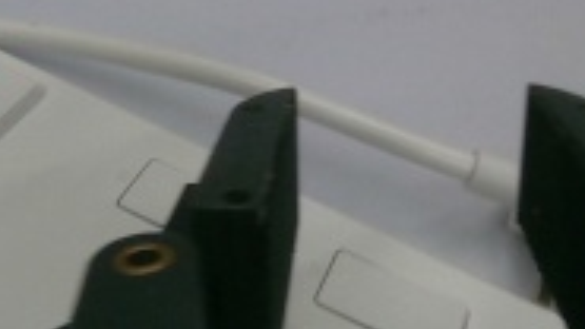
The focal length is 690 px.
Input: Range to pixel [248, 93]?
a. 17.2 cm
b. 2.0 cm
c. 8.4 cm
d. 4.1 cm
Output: a
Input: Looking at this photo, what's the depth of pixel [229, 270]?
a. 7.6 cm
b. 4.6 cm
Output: a
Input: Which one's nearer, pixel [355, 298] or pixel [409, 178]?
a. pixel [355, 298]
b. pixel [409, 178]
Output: a
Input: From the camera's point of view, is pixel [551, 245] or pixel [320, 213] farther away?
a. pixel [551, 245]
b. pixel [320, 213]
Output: b
